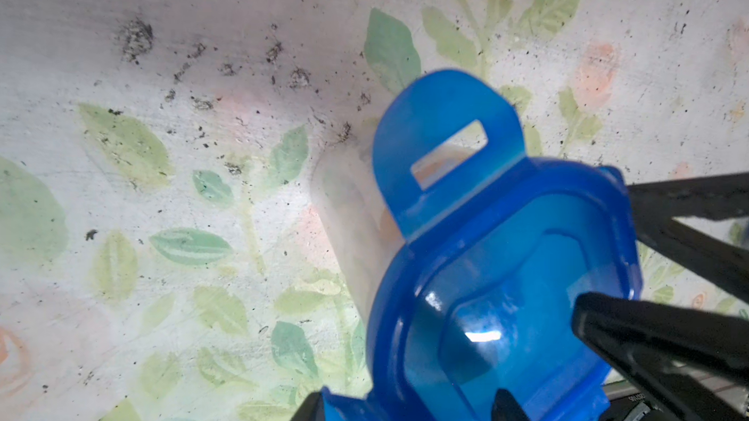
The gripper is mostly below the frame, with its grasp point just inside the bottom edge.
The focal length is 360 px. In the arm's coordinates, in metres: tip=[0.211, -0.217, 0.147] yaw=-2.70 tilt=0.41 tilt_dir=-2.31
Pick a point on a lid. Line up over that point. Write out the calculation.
Lid: at (488, 322)
Where the gripper would land: (412, 411)
Gap right in the image ≈ 0.023 m
Gap up in the image ≈ 0.019 m
Image right, in the arm's axes = (cos(yaw), sin(yaw)) = (cos(-2.70), sin(-2.70)) = (-0.904, -0.427)
Image up, in the arm's axes = (-sin(yaw), cos(yaw)) = (0.427, -0.904)
Move = gap right · image right + gap up · image up = 0.023 · (-0.904, -0.427) + 0.019 · (0.427, -0.904) = (-0.013, -0.027) m
Target = tip + move = (0.211, -0.217) + (-0.013, -0.027) = (0.198, -0.244) m
Distance to move = √((-0.013)² + (-0.027)²) = 0.030 m
Already lined up (within 0.02 m)? 0.030 ≥ 0.02, so no
